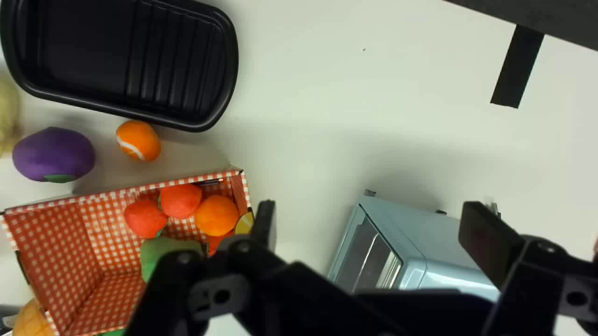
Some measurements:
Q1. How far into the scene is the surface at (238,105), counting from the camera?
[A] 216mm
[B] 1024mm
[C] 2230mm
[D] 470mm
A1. D

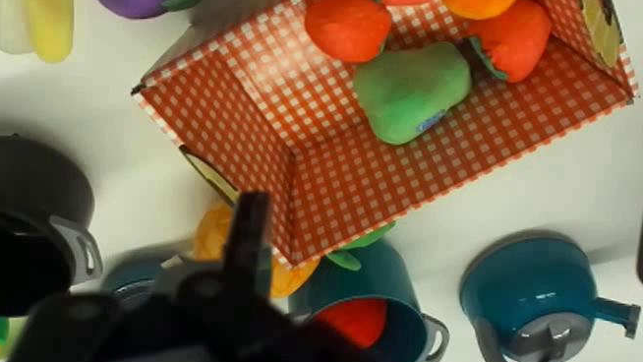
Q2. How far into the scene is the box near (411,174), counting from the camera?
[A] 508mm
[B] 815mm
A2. A

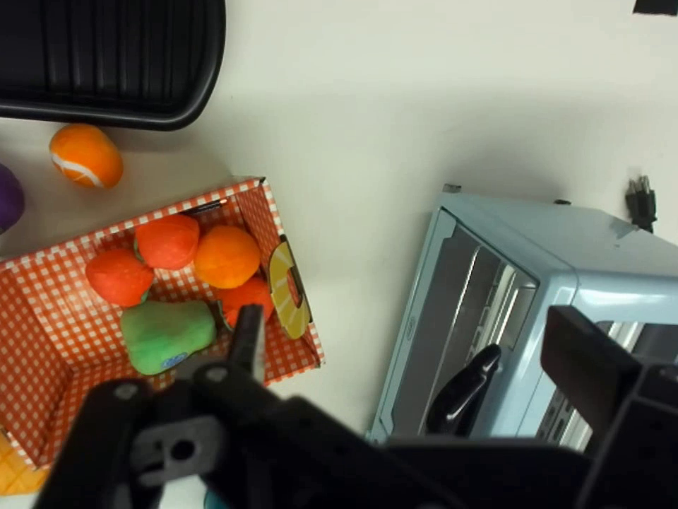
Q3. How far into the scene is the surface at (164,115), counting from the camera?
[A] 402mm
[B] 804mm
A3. A

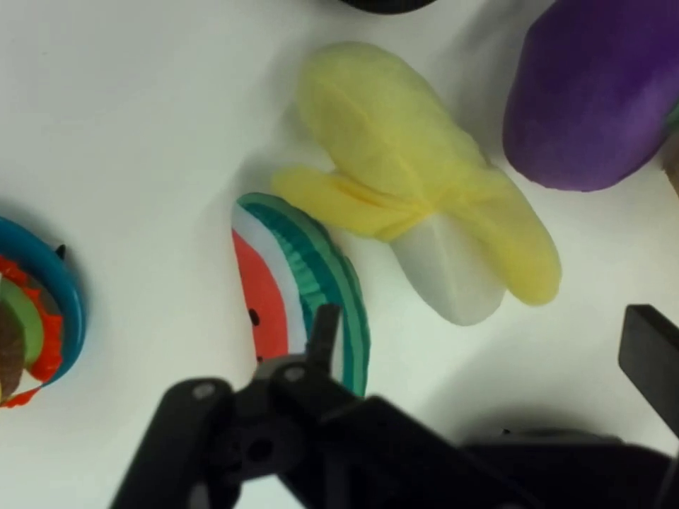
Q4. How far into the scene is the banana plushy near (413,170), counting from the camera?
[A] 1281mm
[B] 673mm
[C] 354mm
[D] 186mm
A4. D

